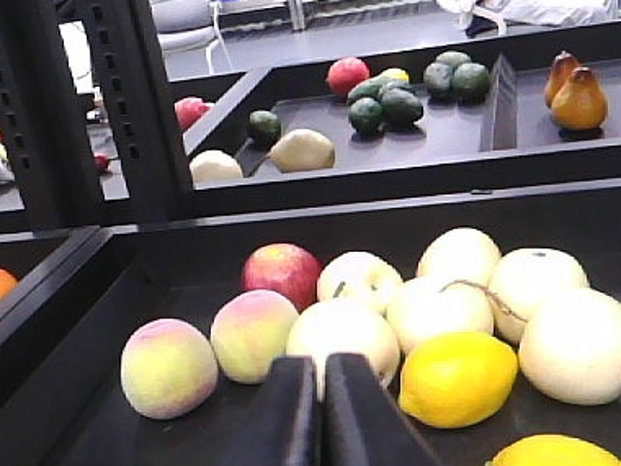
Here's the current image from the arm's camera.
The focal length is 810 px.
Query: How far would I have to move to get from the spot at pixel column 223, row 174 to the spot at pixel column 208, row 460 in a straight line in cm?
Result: 51.1 cm.
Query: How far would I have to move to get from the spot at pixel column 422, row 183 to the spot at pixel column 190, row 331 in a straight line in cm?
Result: 35.8 cm.
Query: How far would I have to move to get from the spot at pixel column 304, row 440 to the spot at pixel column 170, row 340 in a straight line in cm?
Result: 56.1 cm.
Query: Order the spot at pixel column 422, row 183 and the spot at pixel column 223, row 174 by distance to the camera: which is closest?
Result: The spot at pixel column 422, row 183.
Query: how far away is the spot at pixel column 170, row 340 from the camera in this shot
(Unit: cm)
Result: 63.9 cm.
